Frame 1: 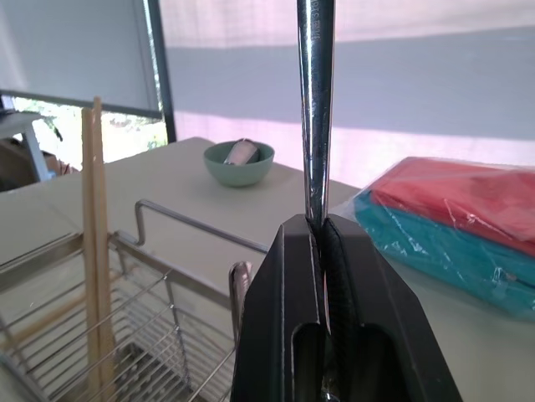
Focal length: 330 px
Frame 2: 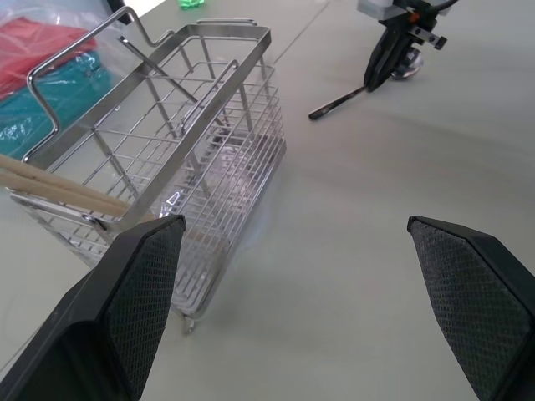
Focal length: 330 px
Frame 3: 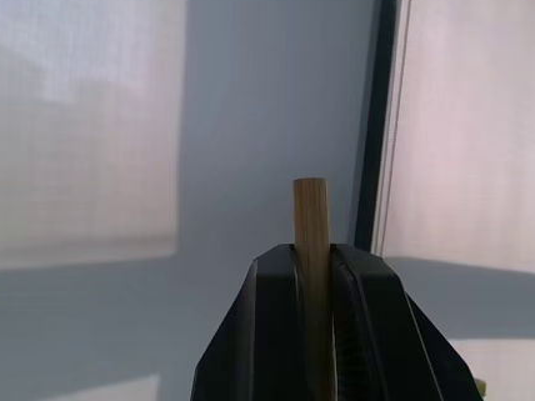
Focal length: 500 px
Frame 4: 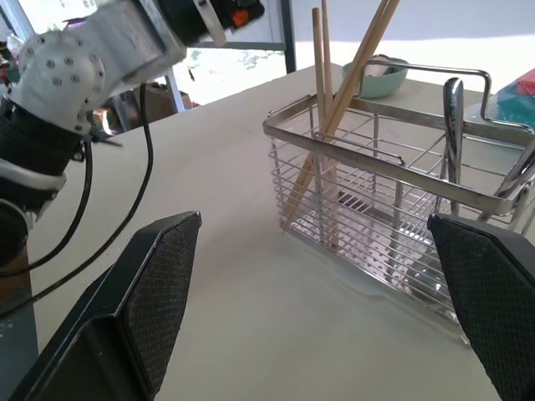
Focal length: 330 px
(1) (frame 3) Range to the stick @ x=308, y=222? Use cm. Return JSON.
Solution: {"result_cm": 10.0}
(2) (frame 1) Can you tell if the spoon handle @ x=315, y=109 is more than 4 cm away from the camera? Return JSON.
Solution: {"result": true}
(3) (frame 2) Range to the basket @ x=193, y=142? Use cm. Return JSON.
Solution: {"result_cm": 21.0}
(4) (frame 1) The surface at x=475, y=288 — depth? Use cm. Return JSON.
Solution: {"result_cm": 35.1}
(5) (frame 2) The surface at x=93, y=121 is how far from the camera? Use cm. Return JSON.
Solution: {"result_cm": 22.4}
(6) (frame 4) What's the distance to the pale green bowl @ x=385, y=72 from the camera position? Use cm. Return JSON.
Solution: {"result_cm": 68.2}
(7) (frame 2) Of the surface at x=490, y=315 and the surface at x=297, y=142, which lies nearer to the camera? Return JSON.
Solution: {"result": "surface at x=490, y=315"}
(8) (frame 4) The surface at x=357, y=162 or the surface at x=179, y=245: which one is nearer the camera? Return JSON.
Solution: {"result": "surface at x=179, y=245"}
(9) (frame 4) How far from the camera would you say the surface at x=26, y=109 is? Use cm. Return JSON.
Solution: {"result_cm": 22.0}
